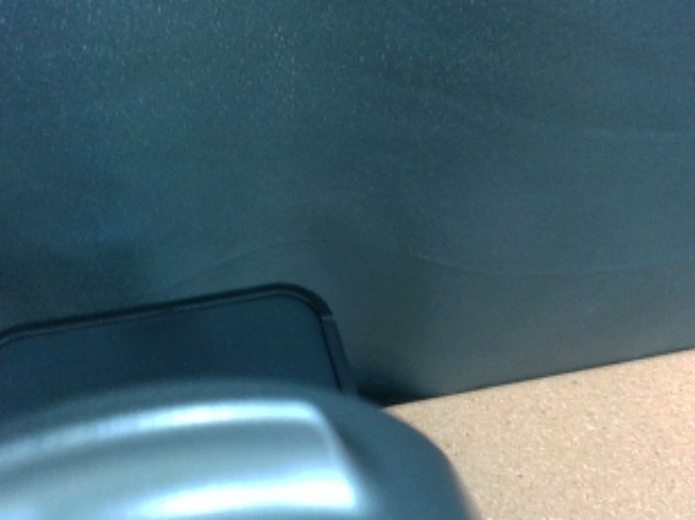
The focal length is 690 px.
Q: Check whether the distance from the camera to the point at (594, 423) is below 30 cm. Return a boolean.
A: False
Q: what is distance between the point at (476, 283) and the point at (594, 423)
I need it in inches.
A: 8.6 in
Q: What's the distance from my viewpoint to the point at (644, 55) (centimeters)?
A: 28.9 cm
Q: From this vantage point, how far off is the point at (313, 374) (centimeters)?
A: 22.6 cm
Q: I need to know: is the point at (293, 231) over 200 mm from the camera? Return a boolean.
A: True
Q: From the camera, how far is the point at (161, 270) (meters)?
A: 0.375 m
